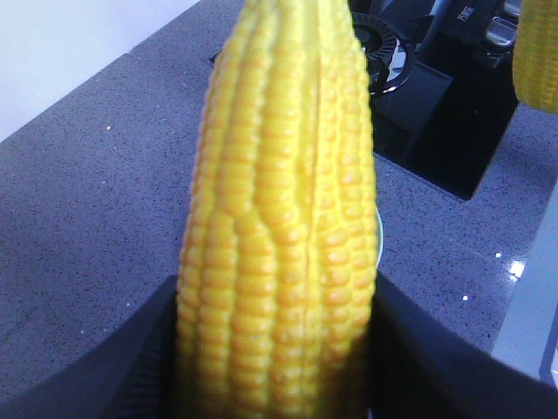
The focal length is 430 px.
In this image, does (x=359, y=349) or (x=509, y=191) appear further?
(x=509, y=191)

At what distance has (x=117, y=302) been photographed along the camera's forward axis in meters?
0.437

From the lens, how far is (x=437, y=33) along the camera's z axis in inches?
27.06

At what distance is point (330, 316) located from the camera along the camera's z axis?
0.089m

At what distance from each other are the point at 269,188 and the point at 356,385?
0.048 m

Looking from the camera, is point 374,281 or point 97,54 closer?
point 374,281

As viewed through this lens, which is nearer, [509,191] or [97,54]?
[509,191]

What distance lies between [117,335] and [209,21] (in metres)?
0.674

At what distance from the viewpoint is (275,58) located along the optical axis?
0.089 m

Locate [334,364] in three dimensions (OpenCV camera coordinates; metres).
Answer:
(0.014, 0.036, 0.091)

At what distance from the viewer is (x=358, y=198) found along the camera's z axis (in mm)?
96

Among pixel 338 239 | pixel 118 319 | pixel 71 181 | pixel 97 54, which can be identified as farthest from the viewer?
pixel 97 54

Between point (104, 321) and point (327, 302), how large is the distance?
39.3cm

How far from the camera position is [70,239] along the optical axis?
470 millimetres

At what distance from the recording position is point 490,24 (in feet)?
2.204

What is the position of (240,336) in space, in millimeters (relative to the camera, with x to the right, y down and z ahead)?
(-5, 29, 85)

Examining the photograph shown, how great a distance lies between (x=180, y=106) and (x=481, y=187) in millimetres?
406

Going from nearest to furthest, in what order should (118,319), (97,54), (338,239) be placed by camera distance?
(338,239) < (118,319) < (97,54)

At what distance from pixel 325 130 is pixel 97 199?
0.460 meters

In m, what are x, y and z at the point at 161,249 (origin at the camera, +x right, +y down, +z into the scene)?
(-0.114, 0.064, 0.471)

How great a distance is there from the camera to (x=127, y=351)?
79 mm

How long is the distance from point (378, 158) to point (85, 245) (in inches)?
14.35

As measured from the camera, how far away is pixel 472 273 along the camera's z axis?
480 millimetres
